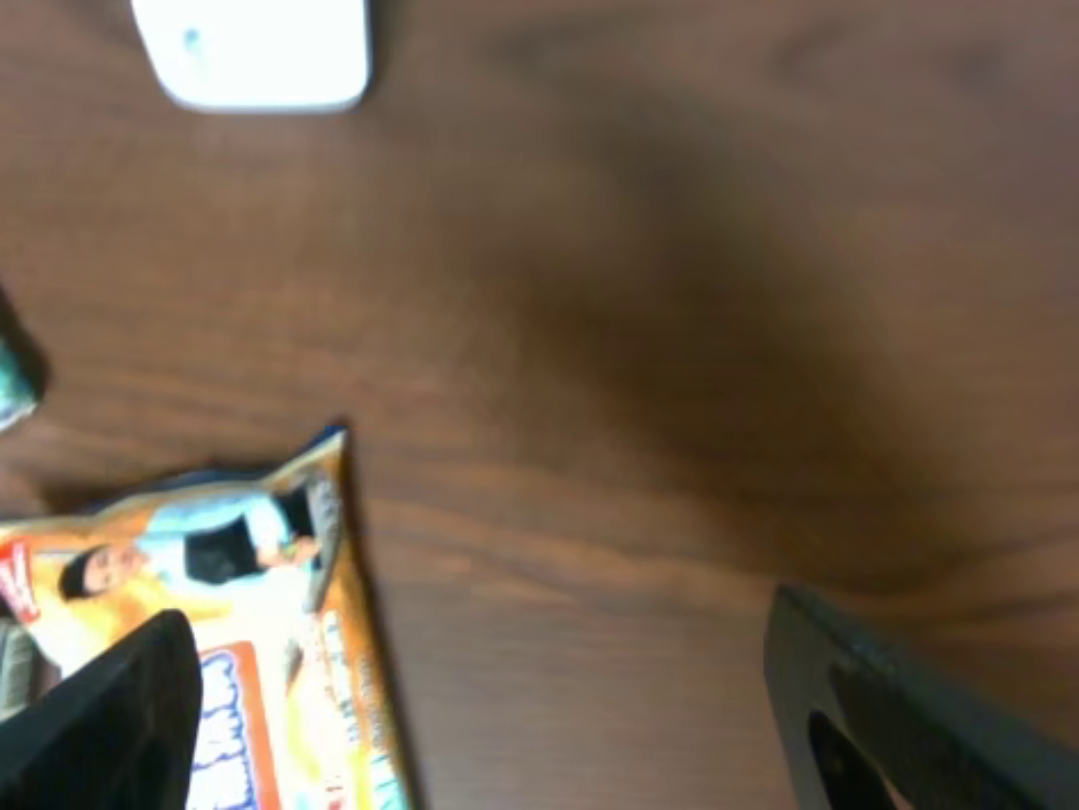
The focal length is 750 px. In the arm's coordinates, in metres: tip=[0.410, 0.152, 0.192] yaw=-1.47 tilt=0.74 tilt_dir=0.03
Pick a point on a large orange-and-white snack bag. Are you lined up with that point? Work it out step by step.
Large orange-and-white snack bag: at (225, 545)
Where the gripper would land if lowered vertically: (434, 644)
Gap right in the image ≈ -0.073 m
Gap up in the image ≈ 0.033 m
Image right, in the arm's axes = (cos(yaw), sin(yaw)) = (cos(-1.47), sin(-1.47)) = (0.101, -0.995)
Image up, in the arm's axes = (-sin(yaw), cos(yaw)) = (0.995, 0.101)
Move = gap right × image right + gap up × image up = -0.073 × (0.101, -0.995) + 0.033 × (0.995, 0.101) = (0.025, 0.076) m
Target = tip + move = (0.410, 0.152) + (0.025, 0.076) = (0.435, 0.228) m
Distance to move = √(0.025² + 0.076²) = 0.080 m
Lined up (within 0.02 m)? 0.080 ≥ 0.02, so no
